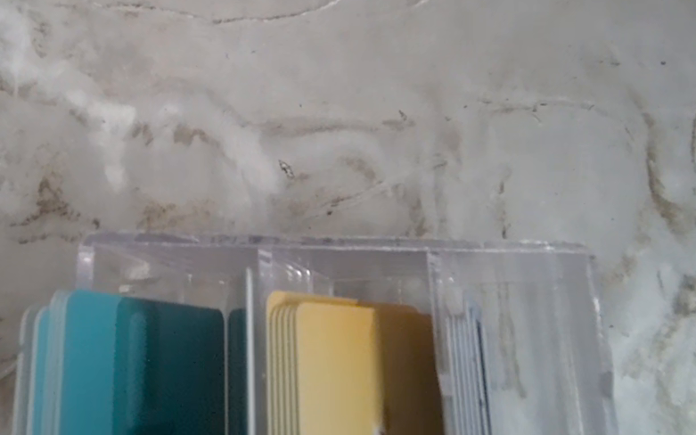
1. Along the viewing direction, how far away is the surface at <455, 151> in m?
0.184m.
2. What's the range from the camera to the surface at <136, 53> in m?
0.177m.
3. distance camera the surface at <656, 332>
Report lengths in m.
0.181m.
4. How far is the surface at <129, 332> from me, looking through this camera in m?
0.098m.
